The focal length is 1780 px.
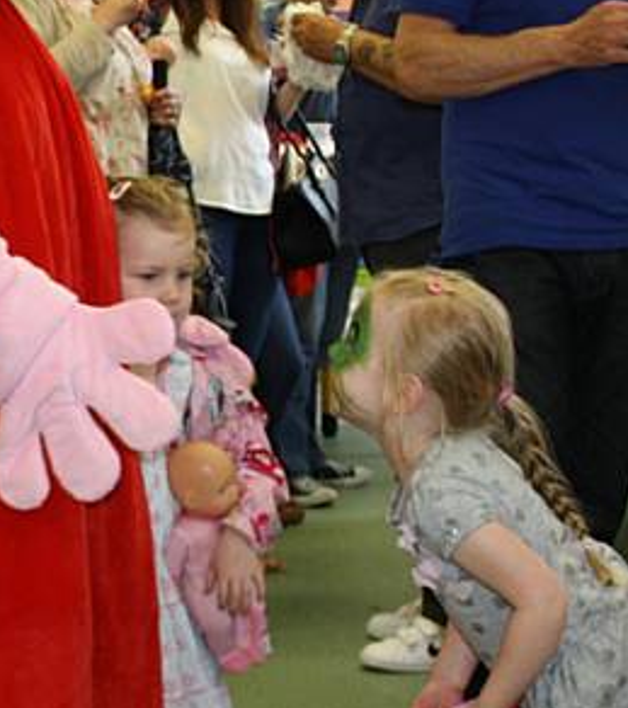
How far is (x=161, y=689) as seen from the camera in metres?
1.71

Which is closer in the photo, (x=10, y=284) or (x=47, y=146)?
(x=10, y=284)

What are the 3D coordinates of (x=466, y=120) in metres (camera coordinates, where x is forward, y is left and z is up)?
(2.22, -0.19, 0.29)

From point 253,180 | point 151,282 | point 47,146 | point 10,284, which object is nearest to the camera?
point 10,284

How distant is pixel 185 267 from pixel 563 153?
50 cm

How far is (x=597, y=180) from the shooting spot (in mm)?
2171

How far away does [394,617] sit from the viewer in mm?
3325

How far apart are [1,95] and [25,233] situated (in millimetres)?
125

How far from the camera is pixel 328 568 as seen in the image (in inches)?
154

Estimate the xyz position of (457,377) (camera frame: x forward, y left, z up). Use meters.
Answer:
(1.62, -0.13, -0.02)

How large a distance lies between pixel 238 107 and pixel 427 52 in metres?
1.85

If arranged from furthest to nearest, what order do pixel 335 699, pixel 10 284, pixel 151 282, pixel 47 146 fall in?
pixel 335 699, pixel 151 282, pixel 47 146, pixel 10 284

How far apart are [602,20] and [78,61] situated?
117cm

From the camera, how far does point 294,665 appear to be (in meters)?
3.19

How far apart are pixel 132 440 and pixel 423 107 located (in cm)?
147

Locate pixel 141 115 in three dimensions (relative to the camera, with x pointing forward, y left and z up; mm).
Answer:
(3382, 329, 456)

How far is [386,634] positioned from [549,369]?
48.3 inches

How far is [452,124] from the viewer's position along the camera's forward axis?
2250 millimetres

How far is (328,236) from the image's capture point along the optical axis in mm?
4106

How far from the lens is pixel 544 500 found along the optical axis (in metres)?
1.65

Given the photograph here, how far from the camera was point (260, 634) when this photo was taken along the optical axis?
202 centimetres

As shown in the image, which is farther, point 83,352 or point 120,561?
point 120,561

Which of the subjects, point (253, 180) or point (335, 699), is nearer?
point (335, 699)
